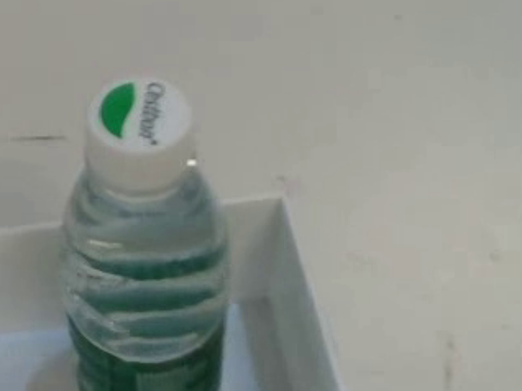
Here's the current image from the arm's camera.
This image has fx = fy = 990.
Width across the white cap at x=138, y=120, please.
Something like 2.9cm.
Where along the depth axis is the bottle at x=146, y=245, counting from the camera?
31.2cm or so.
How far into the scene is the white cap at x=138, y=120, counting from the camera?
I'd estimate 28.4cm.
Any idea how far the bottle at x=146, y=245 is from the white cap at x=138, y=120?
approx 4.5cm
